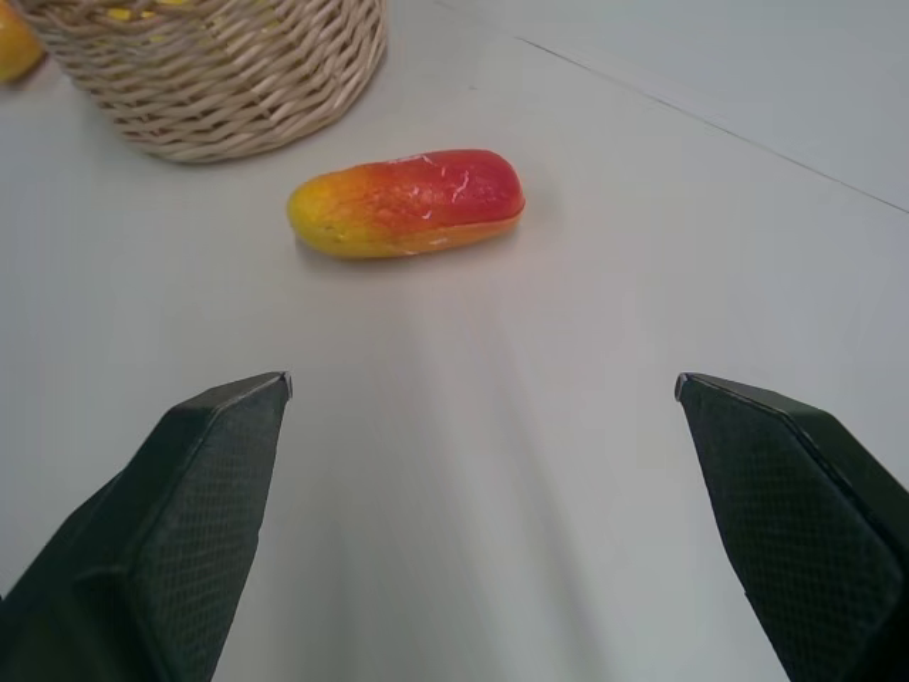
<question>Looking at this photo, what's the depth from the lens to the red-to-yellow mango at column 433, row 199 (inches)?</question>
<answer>10.0</answer>
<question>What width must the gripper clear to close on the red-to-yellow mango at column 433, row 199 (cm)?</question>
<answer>4.3</answer>
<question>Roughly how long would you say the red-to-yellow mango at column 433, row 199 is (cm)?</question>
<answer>10.7</answer>
